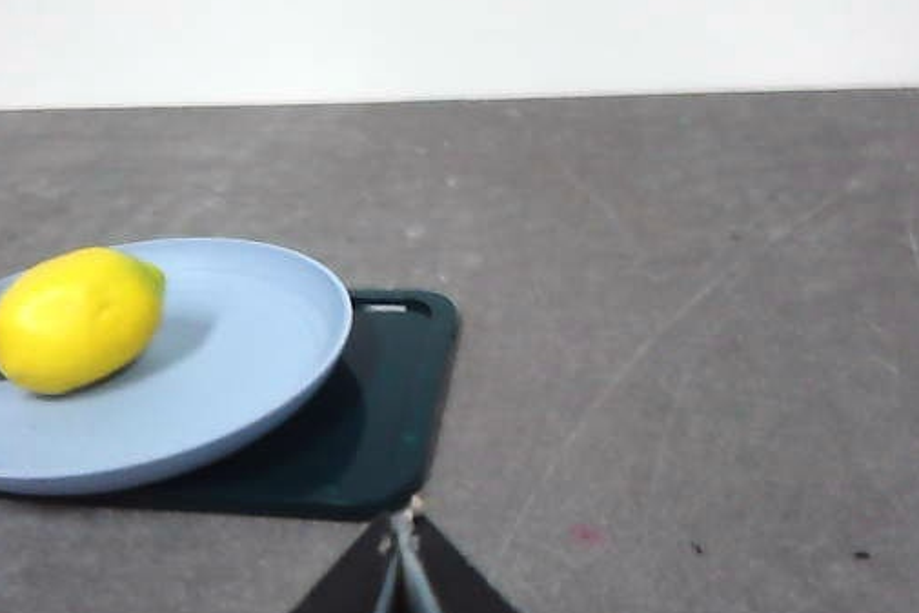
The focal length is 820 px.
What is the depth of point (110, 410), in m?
0.357
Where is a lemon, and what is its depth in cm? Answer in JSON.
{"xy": [80, 313], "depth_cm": 34.1}
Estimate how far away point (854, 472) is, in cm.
30.5
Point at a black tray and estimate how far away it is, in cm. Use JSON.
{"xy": [346, 459], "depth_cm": 32.5}
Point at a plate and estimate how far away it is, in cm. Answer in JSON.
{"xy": [253, 331], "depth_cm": 40.1}
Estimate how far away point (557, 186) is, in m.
0.550
